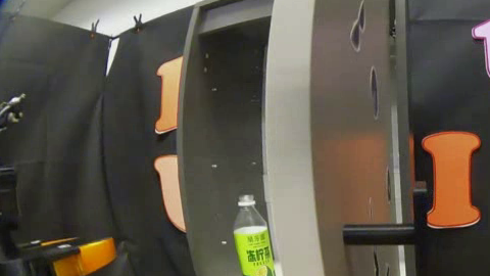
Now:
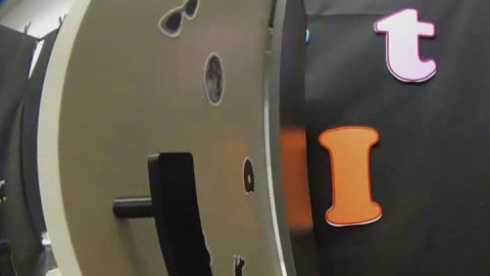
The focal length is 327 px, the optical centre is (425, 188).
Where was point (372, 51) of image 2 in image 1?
[470, 57]
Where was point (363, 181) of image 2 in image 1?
[464, 185]
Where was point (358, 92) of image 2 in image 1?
[458, 97]
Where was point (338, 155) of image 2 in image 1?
[440, 160]
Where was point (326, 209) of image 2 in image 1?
[427, 211]
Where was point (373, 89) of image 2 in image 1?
[472, 95]
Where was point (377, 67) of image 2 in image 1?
[476, 74]
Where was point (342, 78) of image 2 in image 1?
[442, 83]
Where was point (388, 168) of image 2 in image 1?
[487, 173]
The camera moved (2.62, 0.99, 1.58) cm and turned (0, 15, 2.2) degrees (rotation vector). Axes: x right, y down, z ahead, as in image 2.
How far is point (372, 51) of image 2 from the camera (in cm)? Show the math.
Match in image 1: (470, 57)
Lens distortion: too large to triangulate
Depth ≈ 56.4 cm
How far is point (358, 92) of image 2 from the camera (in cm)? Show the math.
Match in image 1: (458, 97)
Lens distortion: too large to triangulate
Depth ≈ 56.4 cm
